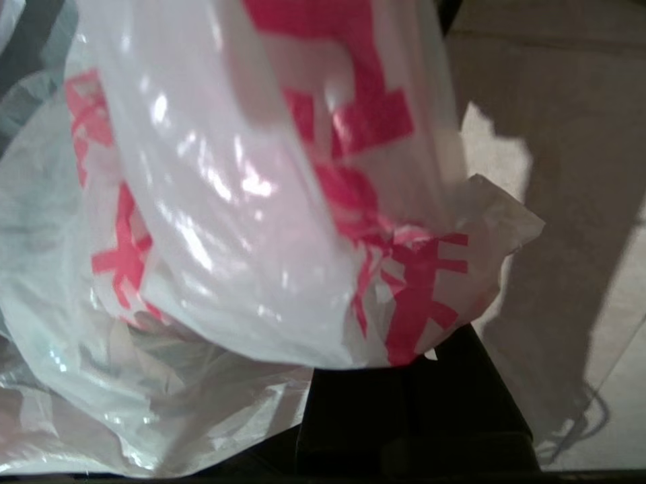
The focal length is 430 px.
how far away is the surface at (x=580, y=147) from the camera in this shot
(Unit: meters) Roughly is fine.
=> 0.29 meters
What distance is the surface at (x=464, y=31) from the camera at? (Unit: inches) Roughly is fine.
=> 11 inches
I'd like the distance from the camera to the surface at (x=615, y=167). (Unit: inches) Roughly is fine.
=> 11 inches
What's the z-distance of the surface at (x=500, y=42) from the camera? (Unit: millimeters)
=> 277 millimeters
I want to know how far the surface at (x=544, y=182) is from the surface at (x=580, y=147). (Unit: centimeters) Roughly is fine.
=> 4 centimeters
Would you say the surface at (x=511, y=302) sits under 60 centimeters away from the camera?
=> yep
